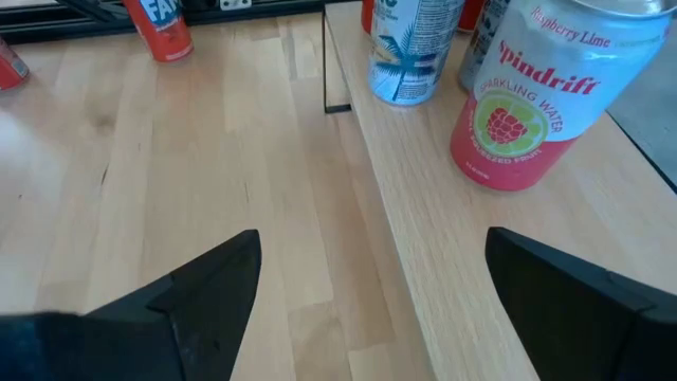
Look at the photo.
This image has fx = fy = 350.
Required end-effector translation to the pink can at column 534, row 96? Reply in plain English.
About 8.3 centimeters to the right, 4.0 centimeters up and 7.3 centimeters forward.
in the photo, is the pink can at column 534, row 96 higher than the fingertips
Yes.
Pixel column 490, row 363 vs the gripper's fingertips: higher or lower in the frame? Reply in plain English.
In the frame, pixel column 490, row 363 appears lower than the gripper's fingertips.
